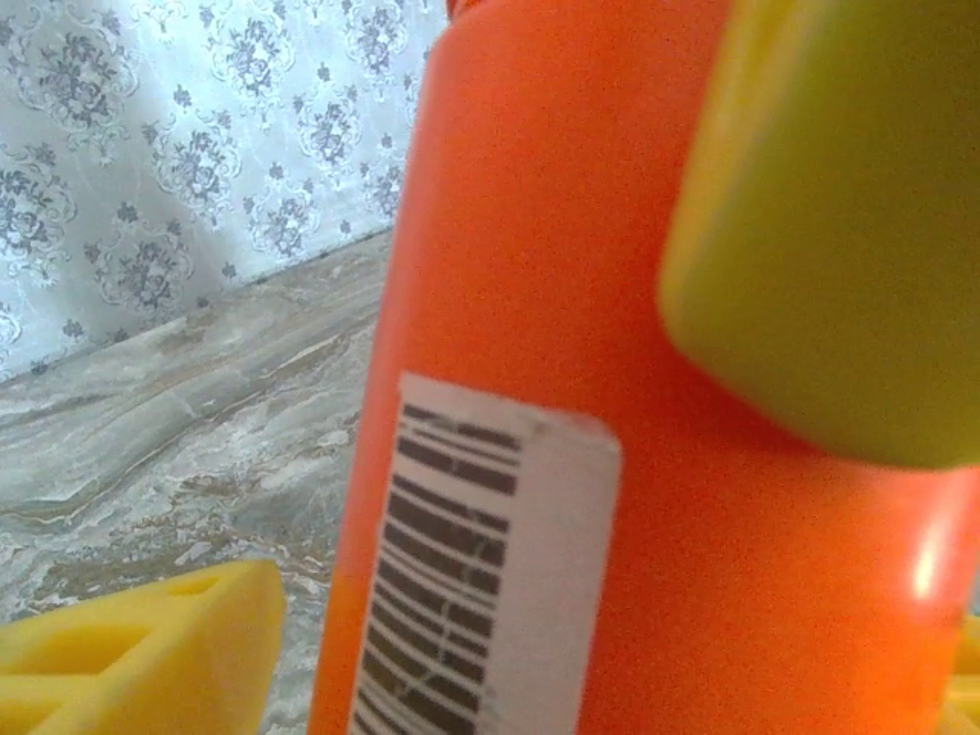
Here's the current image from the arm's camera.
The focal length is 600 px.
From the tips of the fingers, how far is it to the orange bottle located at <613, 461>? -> approximately 6.5 cm
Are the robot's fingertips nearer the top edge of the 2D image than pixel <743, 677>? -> yes
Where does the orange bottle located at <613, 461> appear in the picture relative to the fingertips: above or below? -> above
